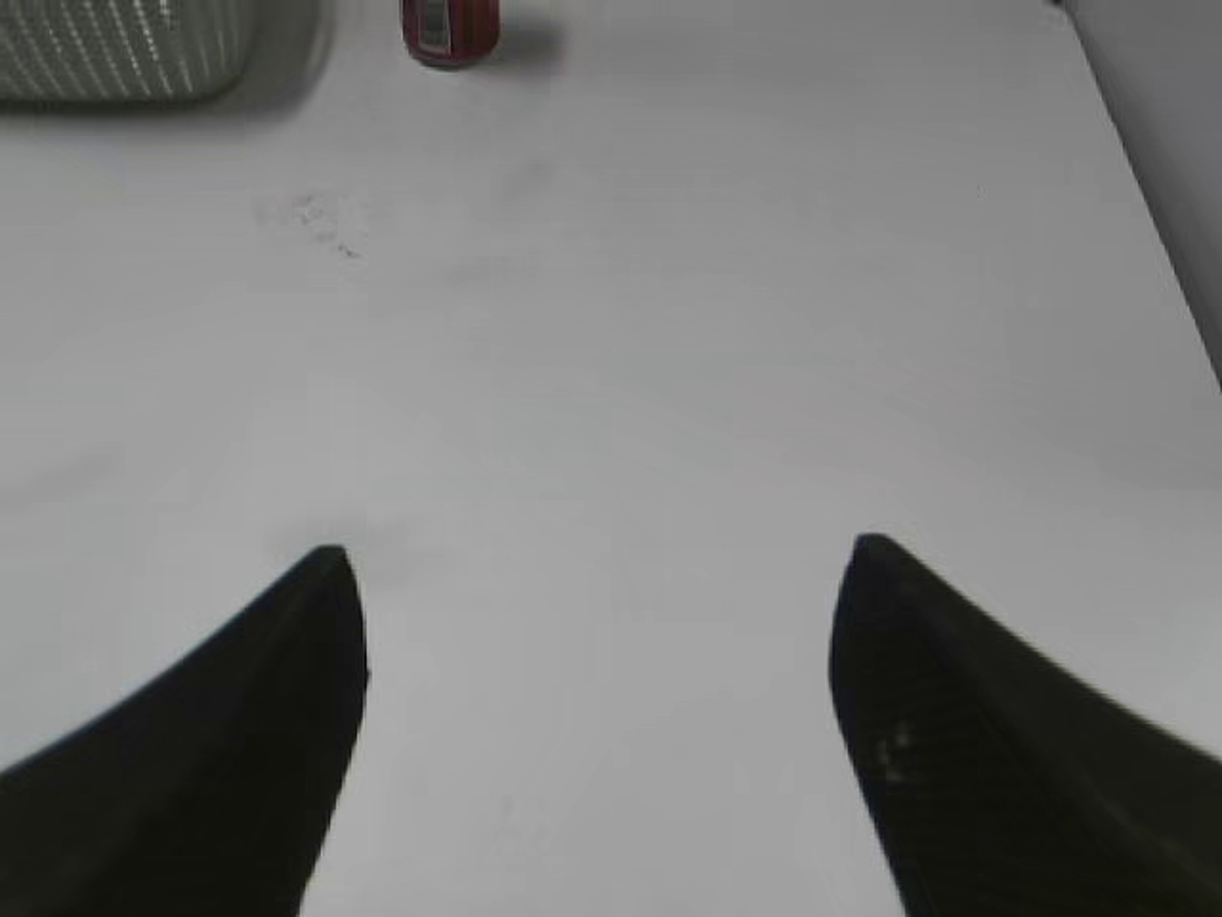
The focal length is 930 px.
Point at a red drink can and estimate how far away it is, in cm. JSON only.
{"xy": [449, 29], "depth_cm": 50.7}
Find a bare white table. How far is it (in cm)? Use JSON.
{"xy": [726, 325], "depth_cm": 43.3}
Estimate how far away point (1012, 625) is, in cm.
35.4
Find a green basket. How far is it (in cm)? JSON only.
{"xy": [121, 46], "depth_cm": 45.2}
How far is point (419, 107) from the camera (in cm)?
50.7
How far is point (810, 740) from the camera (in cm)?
32.3
